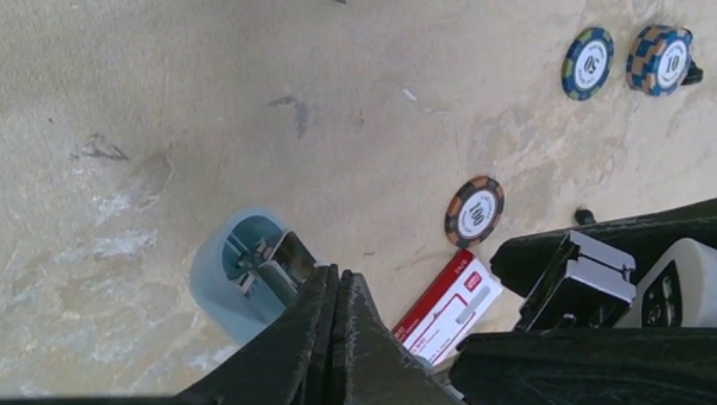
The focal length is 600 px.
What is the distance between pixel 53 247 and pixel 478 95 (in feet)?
0.623

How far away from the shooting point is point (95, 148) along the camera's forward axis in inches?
7.59

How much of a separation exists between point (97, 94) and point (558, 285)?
0.146 m

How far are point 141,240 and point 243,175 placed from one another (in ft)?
0.142

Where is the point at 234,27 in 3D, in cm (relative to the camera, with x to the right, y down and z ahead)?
(-4.2, -5.9, 20.2)

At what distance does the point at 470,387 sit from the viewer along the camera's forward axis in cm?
12.6

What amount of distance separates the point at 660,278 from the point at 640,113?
0.279 m

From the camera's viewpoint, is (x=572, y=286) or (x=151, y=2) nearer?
(x=572, y=286)

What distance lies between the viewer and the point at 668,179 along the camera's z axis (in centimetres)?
43.1

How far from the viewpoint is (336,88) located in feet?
0.772

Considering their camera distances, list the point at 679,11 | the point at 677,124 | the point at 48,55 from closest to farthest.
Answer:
the point at 48,55
the point at 679,11
the point at 677,124

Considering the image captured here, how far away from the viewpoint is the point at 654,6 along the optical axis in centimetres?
33.7

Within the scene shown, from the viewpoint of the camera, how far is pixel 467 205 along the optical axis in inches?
12.06

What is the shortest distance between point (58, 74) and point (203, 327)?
0.115 metres

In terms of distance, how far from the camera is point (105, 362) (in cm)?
22.6

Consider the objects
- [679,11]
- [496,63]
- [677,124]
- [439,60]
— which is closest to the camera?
[439,60]

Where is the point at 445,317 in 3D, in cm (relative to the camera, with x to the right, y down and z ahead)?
(4.6, 6.1, 31.8)

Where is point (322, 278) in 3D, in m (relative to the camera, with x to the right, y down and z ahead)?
(-0.008, 0.017, 0.133)

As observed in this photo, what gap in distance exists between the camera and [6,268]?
192 millimetres

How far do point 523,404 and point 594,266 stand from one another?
0.036 m

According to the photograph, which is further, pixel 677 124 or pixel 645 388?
pixel 677 124

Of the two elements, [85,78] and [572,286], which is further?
[85,78]

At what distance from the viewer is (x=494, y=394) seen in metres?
0.123
